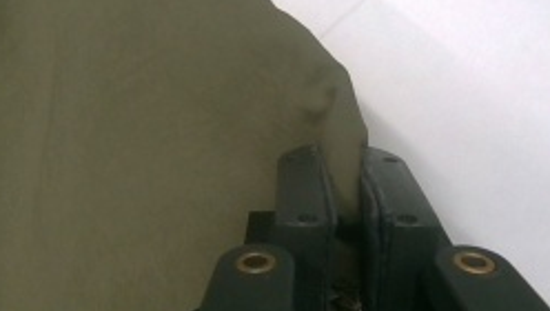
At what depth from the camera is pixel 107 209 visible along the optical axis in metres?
0.131

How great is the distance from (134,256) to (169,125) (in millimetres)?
37

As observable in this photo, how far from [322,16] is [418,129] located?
0.057 meters

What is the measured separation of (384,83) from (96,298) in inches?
4.35

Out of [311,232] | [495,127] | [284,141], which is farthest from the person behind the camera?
[495,127]

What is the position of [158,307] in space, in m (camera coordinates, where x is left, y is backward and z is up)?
(0.029, -0.119, -0.038)

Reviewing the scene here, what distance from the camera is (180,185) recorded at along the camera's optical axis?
127mm

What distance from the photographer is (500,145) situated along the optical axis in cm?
15.0

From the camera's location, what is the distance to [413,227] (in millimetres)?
75

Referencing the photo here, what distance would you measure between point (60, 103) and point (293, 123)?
75 millimetres

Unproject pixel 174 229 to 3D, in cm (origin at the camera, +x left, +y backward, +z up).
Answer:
(2.5, -12.2, -1.9)

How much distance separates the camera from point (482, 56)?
6.49 inches

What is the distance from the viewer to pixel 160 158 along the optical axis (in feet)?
0.435

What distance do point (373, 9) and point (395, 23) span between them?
0.033 ft

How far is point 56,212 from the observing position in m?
0.137

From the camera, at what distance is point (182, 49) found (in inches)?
5.96

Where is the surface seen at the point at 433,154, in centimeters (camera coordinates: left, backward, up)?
(-5.0, -15.0, 0.0)

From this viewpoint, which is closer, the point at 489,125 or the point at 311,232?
the point at 311,232

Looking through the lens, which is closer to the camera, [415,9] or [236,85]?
[236,85]

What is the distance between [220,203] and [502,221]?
83 mm

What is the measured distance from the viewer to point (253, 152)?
4.90 inches

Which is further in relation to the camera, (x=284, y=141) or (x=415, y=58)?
(x=415, y=58)

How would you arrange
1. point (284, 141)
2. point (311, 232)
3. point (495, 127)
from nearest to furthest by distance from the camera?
point (311, 232) < point (284, 141) < point (495, 127)
